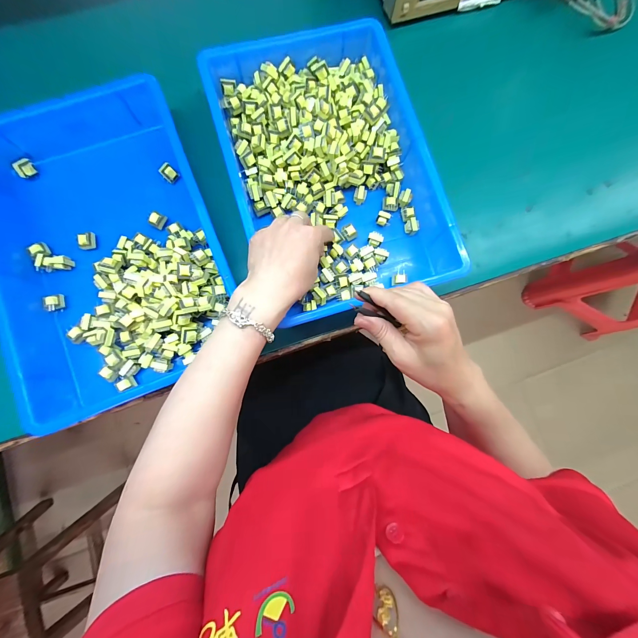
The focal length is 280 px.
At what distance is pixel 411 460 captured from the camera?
8.42 inches

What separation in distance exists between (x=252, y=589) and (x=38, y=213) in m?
0.49

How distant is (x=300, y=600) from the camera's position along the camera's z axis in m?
0.16

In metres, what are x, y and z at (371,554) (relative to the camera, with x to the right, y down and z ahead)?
(0.030, 0.134, 0.160)

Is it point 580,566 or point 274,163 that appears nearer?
point 580,566

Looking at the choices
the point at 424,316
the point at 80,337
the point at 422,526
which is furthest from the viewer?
the point at 80,337

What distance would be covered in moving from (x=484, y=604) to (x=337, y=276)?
308 mm

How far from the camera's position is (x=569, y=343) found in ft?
3.79

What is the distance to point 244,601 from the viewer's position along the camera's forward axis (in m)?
0.16

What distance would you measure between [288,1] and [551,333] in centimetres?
139.8

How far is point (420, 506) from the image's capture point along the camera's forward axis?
0.609 ft

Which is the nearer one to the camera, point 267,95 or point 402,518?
point 402,518

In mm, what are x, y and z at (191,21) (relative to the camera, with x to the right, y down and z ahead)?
(-286, -668, 629)

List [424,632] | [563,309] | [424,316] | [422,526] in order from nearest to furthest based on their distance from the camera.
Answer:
1. [424,632]
2. [422,526]
3. [424,316]
4. [563,309]

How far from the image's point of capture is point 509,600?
0.447 feet

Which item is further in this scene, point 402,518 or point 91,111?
point 91,111

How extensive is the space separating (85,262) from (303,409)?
40.7cm

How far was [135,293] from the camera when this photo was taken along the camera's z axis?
1.089ft

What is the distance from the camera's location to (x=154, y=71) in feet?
2.15

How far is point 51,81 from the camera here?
0.53m

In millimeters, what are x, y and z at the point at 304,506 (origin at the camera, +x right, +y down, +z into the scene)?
(-11, 137, 205)

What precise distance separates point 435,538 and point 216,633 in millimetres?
132

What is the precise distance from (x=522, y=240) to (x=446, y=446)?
33.9cm
